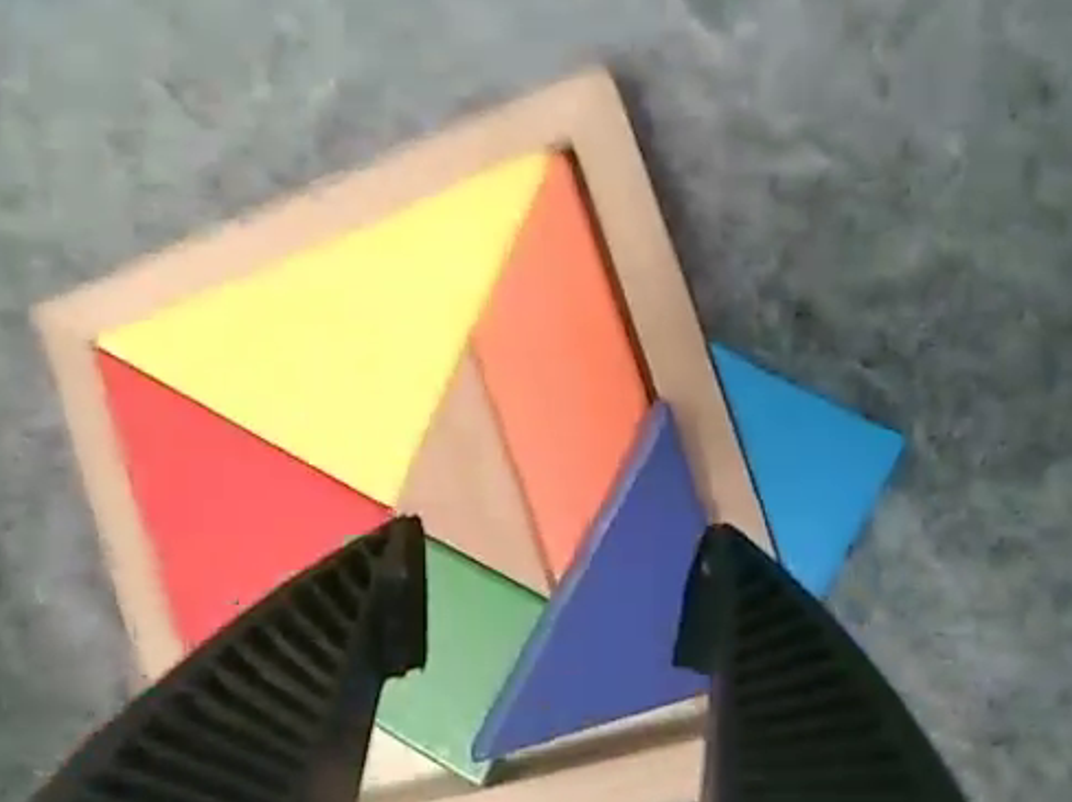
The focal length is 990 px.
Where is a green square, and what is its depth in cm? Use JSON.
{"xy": [481, 614], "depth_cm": 18.6}
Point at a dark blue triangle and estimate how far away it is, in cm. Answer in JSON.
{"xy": [595, 667], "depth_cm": 18.0}
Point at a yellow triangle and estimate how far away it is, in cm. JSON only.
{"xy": [325, 351], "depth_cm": 19.2}
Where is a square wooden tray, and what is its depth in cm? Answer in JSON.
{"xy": [628, 768], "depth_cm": 17.7}
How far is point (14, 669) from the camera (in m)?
0.228
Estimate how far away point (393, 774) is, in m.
0.192
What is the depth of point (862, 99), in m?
0.164
